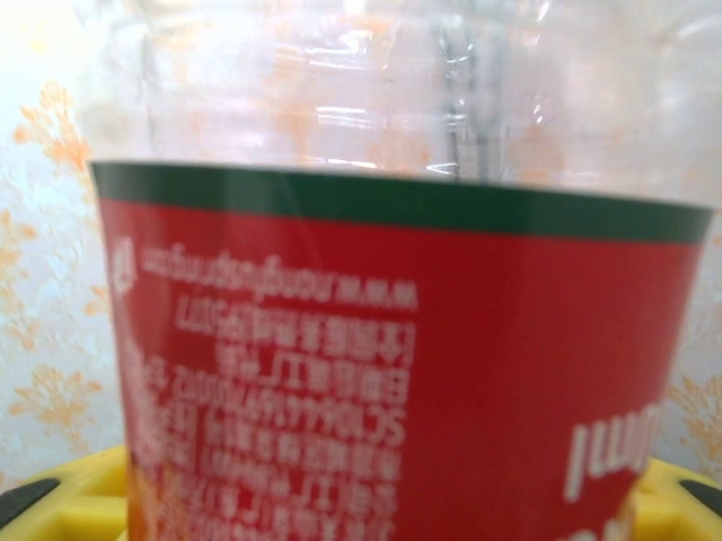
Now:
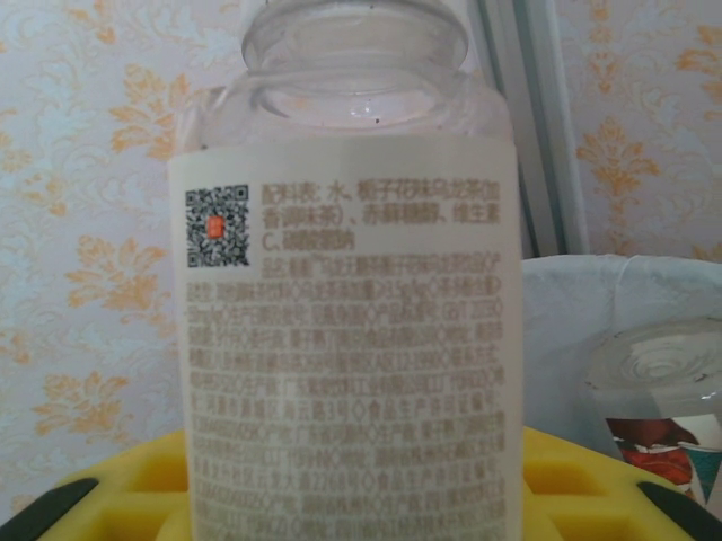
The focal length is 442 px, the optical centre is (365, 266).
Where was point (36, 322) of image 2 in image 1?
[52, 318]
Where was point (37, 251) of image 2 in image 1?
[78, 265]
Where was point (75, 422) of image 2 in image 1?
[43, 411]
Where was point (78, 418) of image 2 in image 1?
[48, 409]
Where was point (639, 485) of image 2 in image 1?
on the gripper
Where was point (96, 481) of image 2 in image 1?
on the gripper
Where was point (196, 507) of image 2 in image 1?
on the gripper
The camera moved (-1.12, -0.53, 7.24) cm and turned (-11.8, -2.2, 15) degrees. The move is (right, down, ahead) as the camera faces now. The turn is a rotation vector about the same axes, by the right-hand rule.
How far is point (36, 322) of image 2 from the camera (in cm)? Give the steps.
In image 1: (52, 318)
Lens distortion: small
Without the rotation = (52, 318) rotated by (11.8, 2.2, -15) degrees = (94, 301)
Parallax in x = 94 - 36 = 58 px
Pixels from centre = 94 - 365 = -271 px
Depth = (focal length * move right - pixels from centre * move ahead) / parallax = (442 * (-1.12) - (-271) * 7.24) / 58 = (-495.04 - (-1962.04)) / 58 = 1467 / 58 = 25.3 cm
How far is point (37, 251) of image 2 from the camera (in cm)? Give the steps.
In image 1: (78, 265)
Lens distortion: small
Without the rotation = (78, 265) rotated by (11.8, 2.2, -15) degrees = (98, 247)
Parallax in x = 98 - 37 = 61 px
Pixels from centre = 98 - 365 = -267 px
Depth = (focal length * move right - pixels from centre * move ahead) / parallax = (442 * (-1.12) - (-267) * 7.24) / 61 = (-495.04 - (-1933.08)) / 61 = 1438.04 / 61 = 23.6 cm
